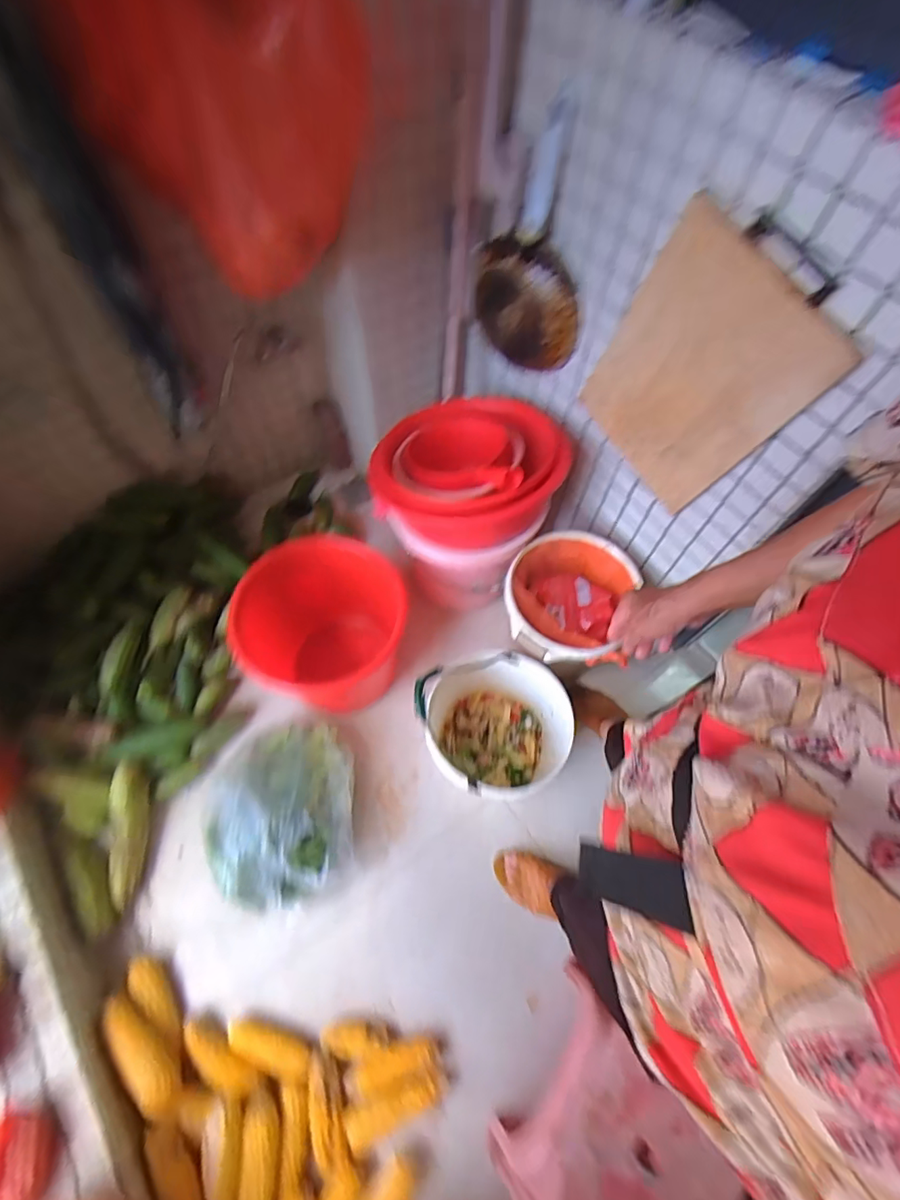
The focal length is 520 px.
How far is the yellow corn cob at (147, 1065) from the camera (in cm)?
88.4
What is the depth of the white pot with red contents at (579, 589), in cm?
107.7
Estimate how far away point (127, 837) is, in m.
1.03
